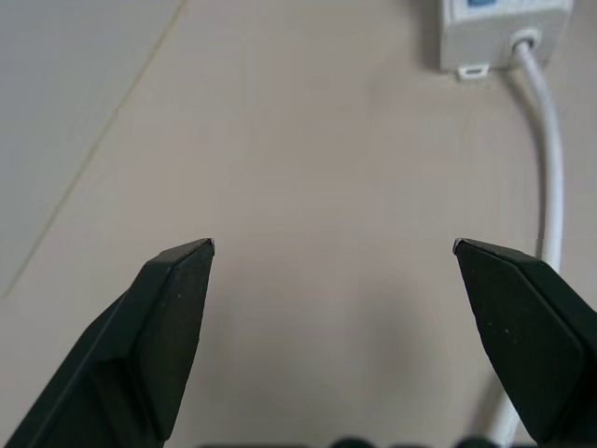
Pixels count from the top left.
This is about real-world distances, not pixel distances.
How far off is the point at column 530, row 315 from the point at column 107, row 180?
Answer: 9.2 inches.
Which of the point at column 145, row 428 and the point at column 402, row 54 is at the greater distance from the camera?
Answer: The point at column 402, row 54.
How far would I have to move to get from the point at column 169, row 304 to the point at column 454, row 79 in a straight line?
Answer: 7.9 inches.
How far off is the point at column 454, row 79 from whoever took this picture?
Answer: 8.0 inches.
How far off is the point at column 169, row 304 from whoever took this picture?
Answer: 2.7 inches.
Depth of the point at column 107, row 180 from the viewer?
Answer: 9.0 inches.
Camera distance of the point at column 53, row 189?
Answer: 9.3 inches.
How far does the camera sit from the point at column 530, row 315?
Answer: 2.8 inches.
